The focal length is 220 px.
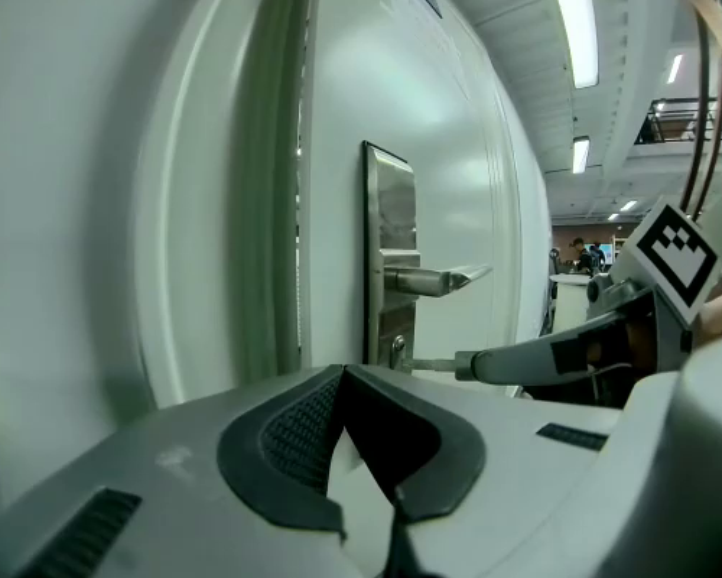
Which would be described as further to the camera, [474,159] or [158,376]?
[474,159]

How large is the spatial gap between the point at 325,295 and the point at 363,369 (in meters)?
0.07

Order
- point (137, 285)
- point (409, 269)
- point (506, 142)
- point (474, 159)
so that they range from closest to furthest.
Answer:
1. point (137, 285)
2. point (409, 269)
3. point (474, 159)
4. point (506, 142)

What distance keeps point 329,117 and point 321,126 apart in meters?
0.01

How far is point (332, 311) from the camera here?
0.548 ft

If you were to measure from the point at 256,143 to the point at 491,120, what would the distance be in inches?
33.16

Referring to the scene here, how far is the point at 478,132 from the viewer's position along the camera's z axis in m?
0.43

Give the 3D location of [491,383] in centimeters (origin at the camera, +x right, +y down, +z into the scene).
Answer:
(9.2, 6.8, 14.1)

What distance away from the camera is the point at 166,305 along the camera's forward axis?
10.4 centimetres

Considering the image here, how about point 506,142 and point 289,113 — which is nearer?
point 289,113

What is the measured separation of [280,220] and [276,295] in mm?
53

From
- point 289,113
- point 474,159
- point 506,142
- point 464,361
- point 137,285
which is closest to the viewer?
point 137,285

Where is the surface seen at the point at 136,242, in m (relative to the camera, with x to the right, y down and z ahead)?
(-0.131, -0.023, 0.088)

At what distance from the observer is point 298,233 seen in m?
0.14

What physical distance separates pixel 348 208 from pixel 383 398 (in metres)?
0.14

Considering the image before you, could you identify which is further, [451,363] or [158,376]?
[451,363]

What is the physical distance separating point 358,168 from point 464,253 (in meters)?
0.26

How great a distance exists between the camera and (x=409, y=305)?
222 mm

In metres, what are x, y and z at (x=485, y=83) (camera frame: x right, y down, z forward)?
(0.527, -0.790, 0.585)

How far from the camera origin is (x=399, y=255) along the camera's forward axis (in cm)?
20.1

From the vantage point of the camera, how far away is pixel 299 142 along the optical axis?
0.13 meters

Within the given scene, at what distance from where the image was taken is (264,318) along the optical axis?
14.7 cm

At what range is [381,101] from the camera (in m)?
0.18
